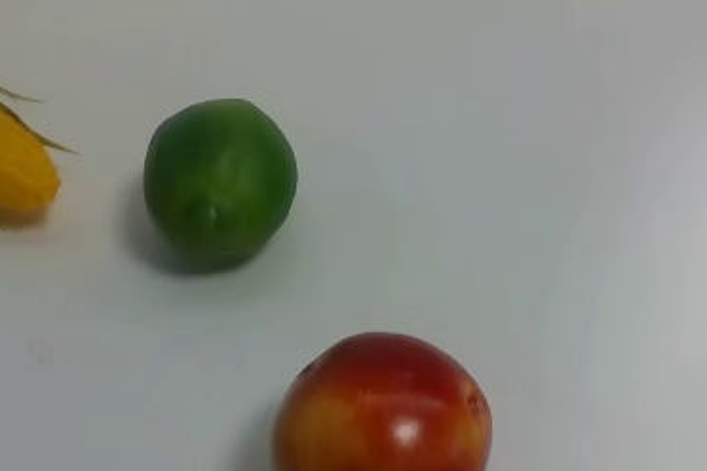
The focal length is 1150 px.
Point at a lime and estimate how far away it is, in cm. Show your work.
Location: (221, 175)
Edges: (172, 116), (266, 242)
Apparent size = √((266 - 172)² + (242 - 116)²) = 157 px
True size ≈ 6.7 cm
Distance from the camera = focal length · true size / apparent size = 1150 · 6.7 / 157 = 49.1 cm
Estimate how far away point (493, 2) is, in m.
0.655
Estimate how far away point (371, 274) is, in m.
0.523
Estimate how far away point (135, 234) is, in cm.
53.7
